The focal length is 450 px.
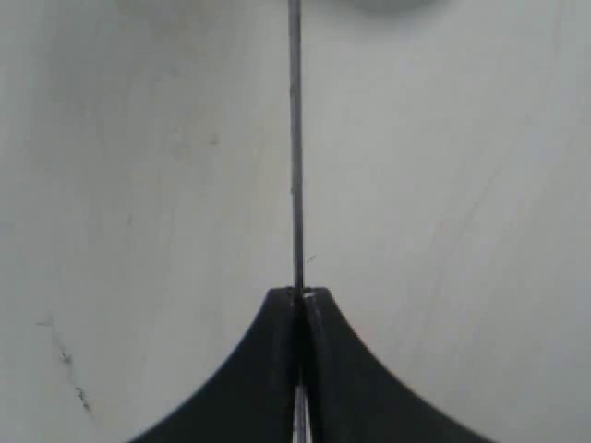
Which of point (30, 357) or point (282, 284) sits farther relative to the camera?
point (30, 357)

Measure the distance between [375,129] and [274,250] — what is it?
0.220 feet

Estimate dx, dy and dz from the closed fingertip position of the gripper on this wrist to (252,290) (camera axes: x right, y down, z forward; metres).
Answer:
(-0.020, 0.009, 0.086)

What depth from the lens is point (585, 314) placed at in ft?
0.61

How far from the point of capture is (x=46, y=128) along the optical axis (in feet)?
0.65

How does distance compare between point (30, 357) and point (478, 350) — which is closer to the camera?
point (478, 350)

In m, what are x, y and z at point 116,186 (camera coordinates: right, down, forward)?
(-0.078, -0.006, 0.200)

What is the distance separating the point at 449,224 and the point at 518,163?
3.4 centimetres

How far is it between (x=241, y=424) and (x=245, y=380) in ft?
0.04

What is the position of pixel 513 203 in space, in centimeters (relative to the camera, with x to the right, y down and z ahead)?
(8.5, 0.1, 17.7)

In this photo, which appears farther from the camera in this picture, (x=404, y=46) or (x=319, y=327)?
(x=404, y=46)

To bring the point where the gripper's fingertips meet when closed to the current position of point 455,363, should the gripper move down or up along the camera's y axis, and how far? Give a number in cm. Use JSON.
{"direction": "down", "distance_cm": 3.9}

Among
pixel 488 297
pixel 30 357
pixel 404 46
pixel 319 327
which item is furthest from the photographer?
pixel 30 357

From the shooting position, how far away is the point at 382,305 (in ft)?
0.65

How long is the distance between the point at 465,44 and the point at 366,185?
0.204 feet

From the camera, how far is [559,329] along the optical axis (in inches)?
7.46

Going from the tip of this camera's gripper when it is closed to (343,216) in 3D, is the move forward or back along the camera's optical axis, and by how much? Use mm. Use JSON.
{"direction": "forward", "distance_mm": 69}

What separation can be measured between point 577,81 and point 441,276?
0.09m

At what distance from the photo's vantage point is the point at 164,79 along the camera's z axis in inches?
7.21

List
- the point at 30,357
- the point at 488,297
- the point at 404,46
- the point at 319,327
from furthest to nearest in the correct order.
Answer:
the point at 30,357 → the point at 488,297 → the point at 404,46 → the point at 319,327

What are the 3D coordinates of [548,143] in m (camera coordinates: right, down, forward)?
(0.094, -0.021, 0.169)

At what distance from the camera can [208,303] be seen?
8.30 inches

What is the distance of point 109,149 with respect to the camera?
195mm

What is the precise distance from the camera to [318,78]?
17.4 centimetres

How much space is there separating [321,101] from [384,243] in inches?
2.52

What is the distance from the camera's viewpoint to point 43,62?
0.618 ft

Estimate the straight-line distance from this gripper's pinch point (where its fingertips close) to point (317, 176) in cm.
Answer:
7.8
